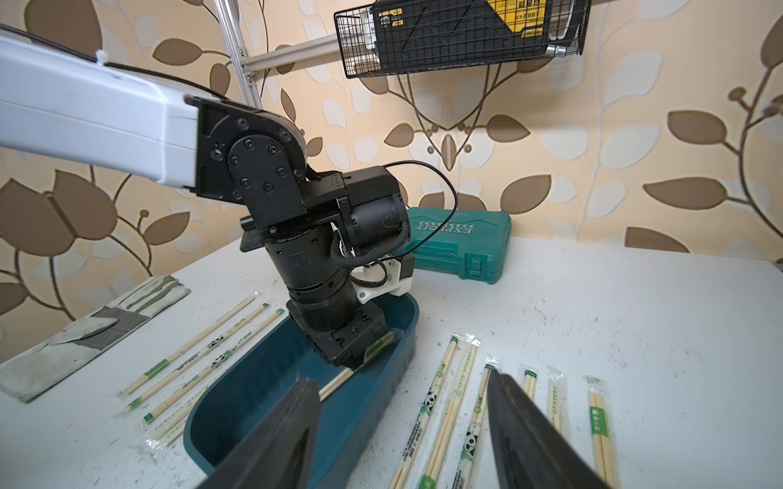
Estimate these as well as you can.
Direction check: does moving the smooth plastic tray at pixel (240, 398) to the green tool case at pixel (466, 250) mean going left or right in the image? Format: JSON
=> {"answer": "right"}
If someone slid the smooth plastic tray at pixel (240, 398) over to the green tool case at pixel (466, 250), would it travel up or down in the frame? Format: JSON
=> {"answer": "up"}
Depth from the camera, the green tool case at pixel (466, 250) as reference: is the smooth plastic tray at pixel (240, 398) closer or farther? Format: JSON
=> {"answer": "closer"}
